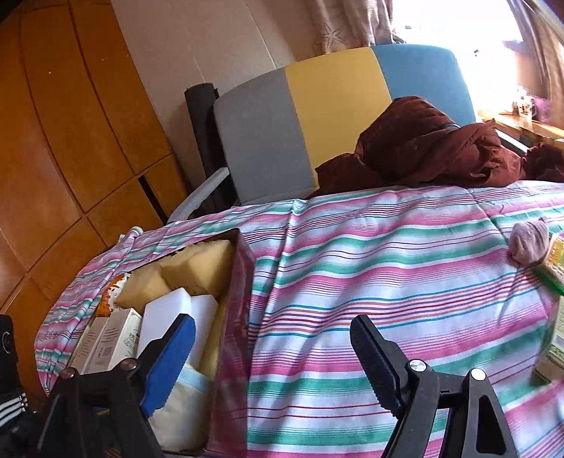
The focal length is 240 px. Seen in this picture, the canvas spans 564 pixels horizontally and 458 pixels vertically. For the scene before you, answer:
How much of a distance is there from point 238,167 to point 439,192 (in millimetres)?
868

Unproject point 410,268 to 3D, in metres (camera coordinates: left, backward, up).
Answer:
(-0.145, -0.233, -0.042)

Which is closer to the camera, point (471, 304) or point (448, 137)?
point (471, 304)

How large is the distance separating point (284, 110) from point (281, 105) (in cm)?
2.5

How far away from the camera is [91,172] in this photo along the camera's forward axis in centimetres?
81.2

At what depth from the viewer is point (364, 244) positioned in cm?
29.1

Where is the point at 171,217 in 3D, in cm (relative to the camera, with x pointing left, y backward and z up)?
(37.5, -74.2, 4.5)

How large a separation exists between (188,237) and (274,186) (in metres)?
0.600

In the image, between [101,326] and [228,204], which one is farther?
[228,204]

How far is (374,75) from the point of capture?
713 mm

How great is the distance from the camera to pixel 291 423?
0.423ft

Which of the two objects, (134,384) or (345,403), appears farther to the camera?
(345,403)

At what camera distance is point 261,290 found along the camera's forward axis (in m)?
0.282

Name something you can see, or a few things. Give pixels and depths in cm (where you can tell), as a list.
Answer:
- sheet (388, 258): 24.6 cm
- pink sock (528, 240)

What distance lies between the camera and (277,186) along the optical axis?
3.322 ft

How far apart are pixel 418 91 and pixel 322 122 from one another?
418 millimetres

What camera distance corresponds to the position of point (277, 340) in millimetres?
200

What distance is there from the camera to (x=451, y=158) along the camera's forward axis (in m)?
0.290
